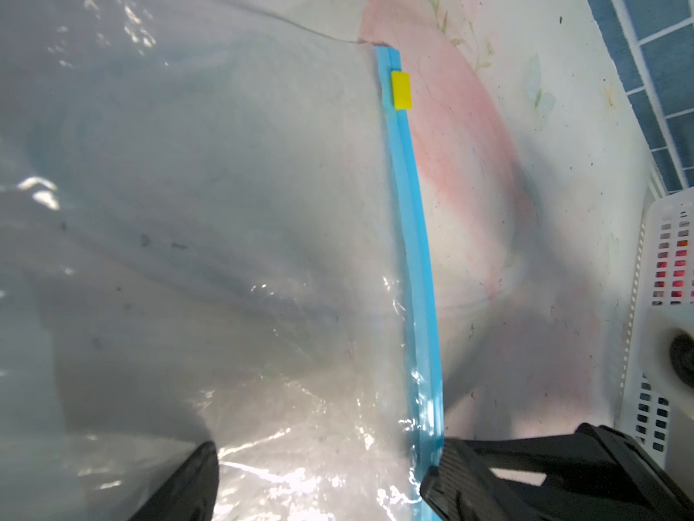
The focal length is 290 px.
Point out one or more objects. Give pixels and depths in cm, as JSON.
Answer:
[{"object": "bag", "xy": [194, 225], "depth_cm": 9.0}]

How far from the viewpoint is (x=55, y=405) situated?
0.068 meters

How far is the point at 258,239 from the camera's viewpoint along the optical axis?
0.334 ft

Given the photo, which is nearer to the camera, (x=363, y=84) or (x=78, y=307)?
(x=78, y=307)

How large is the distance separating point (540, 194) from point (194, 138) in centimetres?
23.3

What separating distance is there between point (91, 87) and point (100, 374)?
0.236ft

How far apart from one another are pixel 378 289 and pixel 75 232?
0.107m

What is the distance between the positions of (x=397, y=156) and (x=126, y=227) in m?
0.111

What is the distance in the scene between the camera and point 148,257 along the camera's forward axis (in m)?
0.082

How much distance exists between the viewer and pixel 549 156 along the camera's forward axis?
0.237 meters

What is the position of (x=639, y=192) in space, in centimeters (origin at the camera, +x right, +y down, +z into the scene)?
(34.0, -7.3, 37.1)

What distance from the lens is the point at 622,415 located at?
33.1 centimetres

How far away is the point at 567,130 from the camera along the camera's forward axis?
25.5cm

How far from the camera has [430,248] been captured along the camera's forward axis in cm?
15.5

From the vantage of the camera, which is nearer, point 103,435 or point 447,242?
point 103,435

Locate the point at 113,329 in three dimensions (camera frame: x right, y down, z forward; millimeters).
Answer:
(-65, 18, 76)

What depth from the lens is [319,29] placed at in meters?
0.119

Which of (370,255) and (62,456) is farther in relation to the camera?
(370,255)
